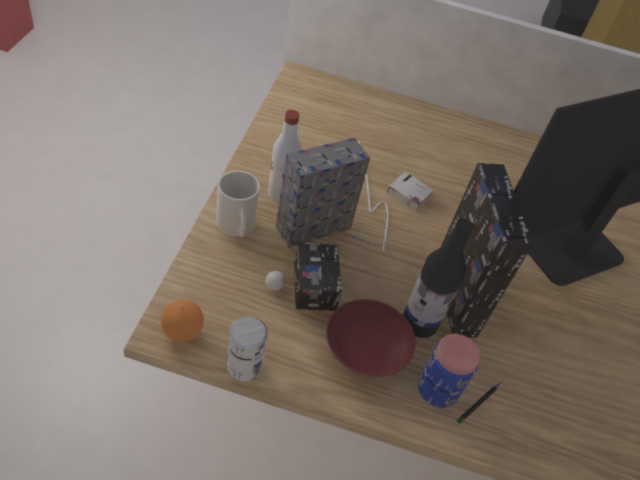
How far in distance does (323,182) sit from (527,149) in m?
0.724

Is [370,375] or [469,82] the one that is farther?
[469,82]

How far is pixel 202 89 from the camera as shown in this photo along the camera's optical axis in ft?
9.284

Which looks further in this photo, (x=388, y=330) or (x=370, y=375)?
(x=388, y=330)

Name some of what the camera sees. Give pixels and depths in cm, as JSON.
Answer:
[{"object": "bottle", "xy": [280, 150], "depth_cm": 143.1}, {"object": "monitor", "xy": [581, 185], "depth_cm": 134.7}]

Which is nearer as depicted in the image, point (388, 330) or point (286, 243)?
point (388, 330)

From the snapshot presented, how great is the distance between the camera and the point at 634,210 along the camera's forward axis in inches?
66.94

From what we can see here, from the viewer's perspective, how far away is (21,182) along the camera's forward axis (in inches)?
92.64

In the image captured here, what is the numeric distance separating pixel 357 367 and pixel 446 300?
0.210 metres

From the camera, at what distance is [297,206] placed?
1.356 meters

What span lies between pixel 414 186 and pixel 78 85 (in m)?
1.723

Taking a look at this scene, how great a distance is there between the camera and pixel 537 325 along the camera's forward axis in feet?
4.648

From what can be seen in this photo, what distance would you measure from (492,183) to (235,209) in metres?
0.515

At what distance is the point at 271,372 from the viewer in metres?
1.253

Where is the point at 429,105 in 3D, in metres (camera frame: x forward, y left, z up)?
(1.859, -0.302, 0.371)

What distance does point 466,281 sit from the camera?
130.0cm

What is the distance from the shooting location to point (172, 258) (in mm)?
2236

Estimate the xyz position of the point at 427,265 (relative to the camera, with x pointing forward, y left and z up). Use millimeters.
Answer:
(1228, -196, -46)
